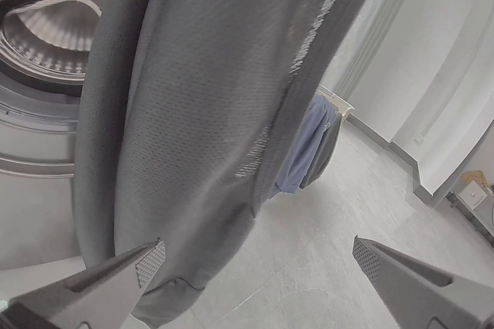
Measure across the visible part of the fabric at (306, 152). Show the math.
Real size: about 28.6 cm
Opposite edges: (289, 192), (329, 103)
Size in the image = sqrt((329 - 289)^2 + (192 - 103)^2) = 98 px
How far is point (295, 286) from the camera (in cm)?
42.9
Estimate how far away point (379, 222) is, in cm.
81.3
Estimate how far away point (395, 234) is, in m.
0.783
